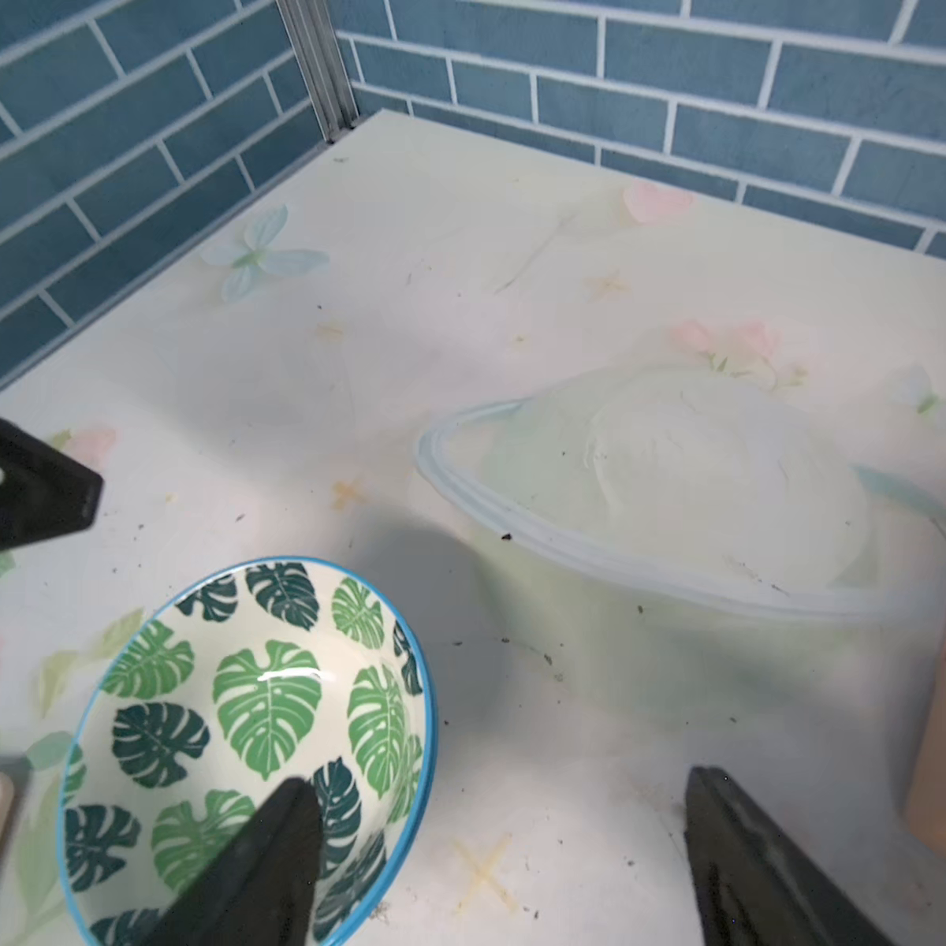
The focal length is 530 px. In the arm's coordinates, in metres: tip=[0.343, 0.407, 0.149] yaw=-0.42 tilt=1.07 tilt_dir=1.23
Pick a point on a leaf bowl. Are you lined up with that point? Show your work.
Leaf bowl: at (268, 681)
Spot straight below the gripper: (534, 841)
Error right in the image: about -0.108 m
Error up in the image: about 0.050 m
Image right, in the arm's axes = (cos(yaw), sin(yaw)) = (cos(-0.42), sin(-0.42)) = (0.913, -0.408)
Image up, in the arm's axes = (-sin(yaw), cos(yaw)) = (0.408, 0.913)
Move = error right * image right + error up * image up = -0.108 * (0.913, -0.408) + 0.050 * (0.408, 0.913) = (-0.078, 0.090) m
Target = tip + move = (0.343, 0.407) + (-0.078, 0.090) = (0.265, 0.497) m
Distance to move = sqrt((-0.078)^2 + 0.090^2) = 0.119 m
Lined up (within 0.02 m)? 0.119 >= 0.02, so no
